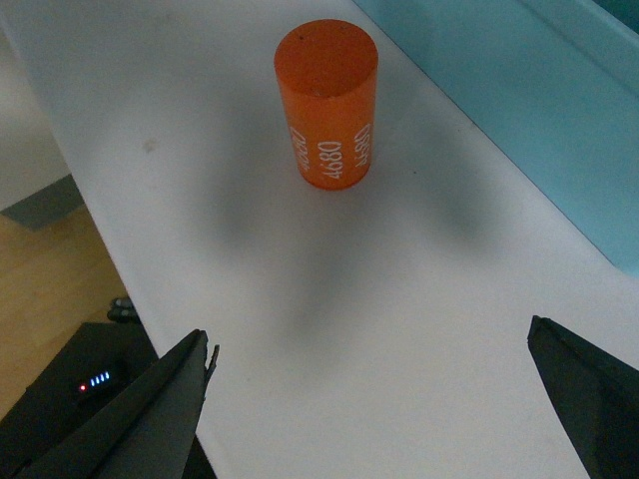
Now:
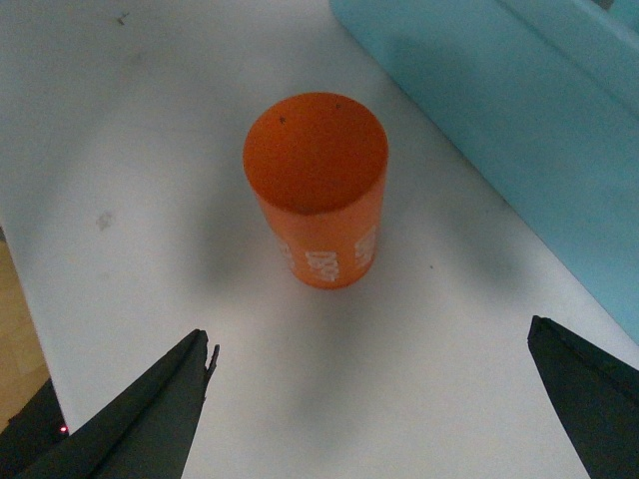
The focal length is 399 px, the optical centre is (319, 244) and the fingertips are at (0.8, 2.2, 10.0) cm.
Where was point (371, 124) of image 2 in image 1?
[366, 39]
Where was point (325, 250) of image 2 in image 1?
[333, 140]
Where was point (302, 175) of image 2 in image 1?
[316, 73]
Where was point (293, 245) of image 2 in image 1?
[308, 135]
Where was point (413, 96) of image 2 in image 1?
[397, 41]
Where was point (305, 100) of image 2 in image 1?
[318, 24]
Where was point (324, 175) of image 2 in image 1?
[331, 70]
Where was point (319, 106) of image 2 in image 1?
[329, 28]
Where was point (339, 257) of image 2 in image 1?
[343, 149]
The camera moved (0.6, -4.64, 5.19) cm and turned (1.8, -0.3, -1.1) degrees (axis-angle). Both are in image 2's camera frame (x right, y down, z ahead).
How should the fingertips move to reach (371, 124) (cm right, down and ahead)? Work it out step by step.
Match in image 1: (366, 39)
Lens distortion: small
Without the rotation = (366, 39) rotated by (-1.8, 0.3, 1.1) degrees = (371, 55)
Disparity in y = 55 - 124 = -69 px
Pixels from centre = 55 - 244 = -189 px
Depth = (focal length * move down - pixels from centre * move ahead) / disparity = (399 * (-4.64) - (-189) * 5.19) / (-69) = (-1851.36 - (-980.91)) / (-69) = -870.45 / (-69) = 12.6 cm
Right of the camera = (x - centre x) * depth / focal length = (371 - 319) * 12.6 / 399 = 1.6 cm
Down from the camera = (y - centre y) * depth / focal length = (124 - 244) * 12.6 / 399 = -3.8 cm
From the fingertips = (right, down, depth) - fingertips = (1.6, -3.8, 12.6) - (0.8, 2.2, 10.0) = (0.8, -6.0, 2.6) cm
Between the fingers? no
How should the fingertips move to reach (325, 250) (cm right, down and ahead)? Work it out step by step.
Match in image 1: (333, 140)
Lens distortion: small
Without the rotation = (333, 140) rotated by (-1.8, 0.3, 1.1) degrees = (337, 154)
Disparity in y = 154 - 250 = -96 px
Pixels from centre = 154 - 244 = -90 px
Depth = (focal length * move down - pixels from centre * move ahead) / disparity = (399 * (-4.64) - (-90) * 5.19) / (-96) = (-1851.36 - (-467.1)) / (-96) = -1384.26 / (-96) = 14.4 cm
Right of the camera = (x - centre x) * depth / focal length = (325 - 319) * 14.4 / 399 = 0.2 cm
Down from the camera = (y - centre y) * depth / focal length = (250 - 244) * 14.4 / 399 = 0.2 cm
From the fingertips = (right, down, depth) - fingertips = (0.2, 0.2, 14.4) - (0.8, 2.2, 10.0) = (-0.6, -2.0, 4.4) cm
Between the fingers? no
